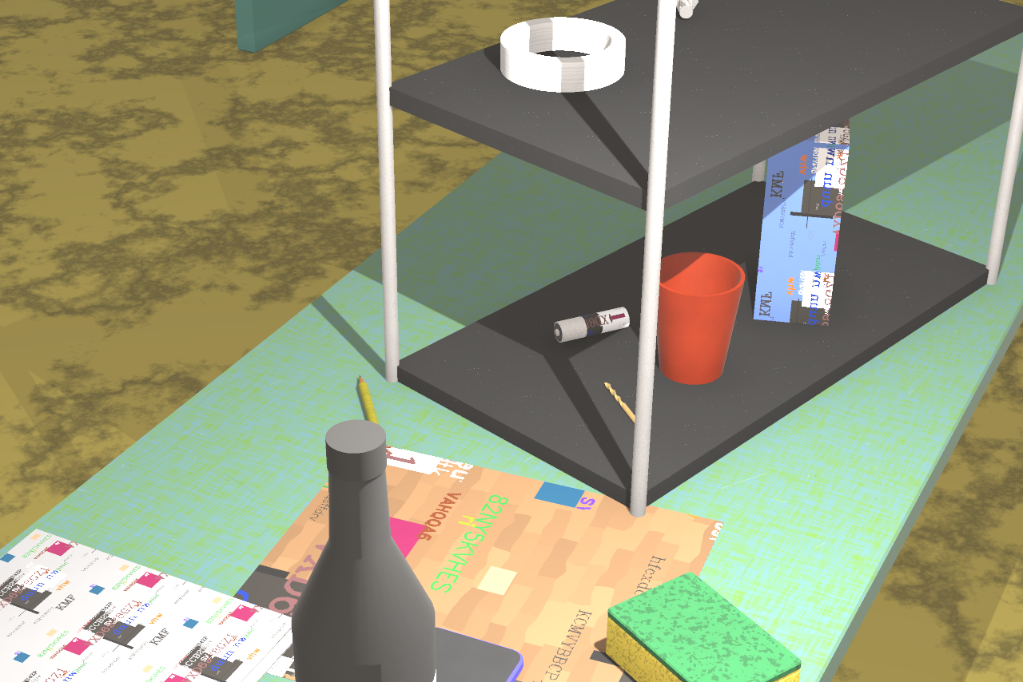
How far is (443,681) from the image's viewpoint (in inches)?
45.08

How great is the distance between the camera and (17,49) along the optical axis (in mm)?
4309

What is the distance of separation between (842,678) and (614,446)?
1.12 meters

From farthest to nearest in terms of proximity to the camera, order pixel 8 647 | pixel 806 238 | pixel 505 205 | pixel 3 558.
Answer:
pixel 505 205 > pixel 806 238 > pixel 3 558 > pixel 8 647

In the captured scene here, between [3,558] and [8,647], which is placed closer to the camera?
[8,647]

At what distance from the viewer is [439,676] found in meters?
1.15

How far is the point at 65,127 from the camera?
12.817 feet

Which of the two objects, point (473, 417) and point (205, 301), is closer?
point (473, 417)

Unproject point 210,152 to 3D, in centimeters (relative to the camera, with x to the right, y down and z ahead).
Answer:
(-65.3, -41.0, 380.1)

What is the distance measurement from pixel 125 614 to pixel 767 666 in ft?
1.42

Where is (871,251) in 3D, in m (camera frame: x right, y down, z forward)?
(0.341, -0.085, 1.657)

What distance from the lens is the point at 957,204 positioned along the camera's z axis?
1.78 meters

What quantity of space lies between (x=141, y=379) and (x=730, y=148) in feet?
6.33

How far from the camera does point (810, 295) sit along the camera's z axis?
4.990ft

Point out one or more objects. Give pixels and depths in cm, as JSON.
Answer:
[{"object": "bolt", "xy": [686, 7], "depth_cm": 146.1}, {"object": "battery", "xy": [591, 324], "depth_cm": 150.5}]

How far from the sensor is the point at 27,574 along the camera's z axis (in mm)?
1227

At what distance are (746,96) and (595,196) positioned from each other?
18.26 inches

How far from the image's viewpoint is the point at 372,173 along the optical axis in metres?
3.71
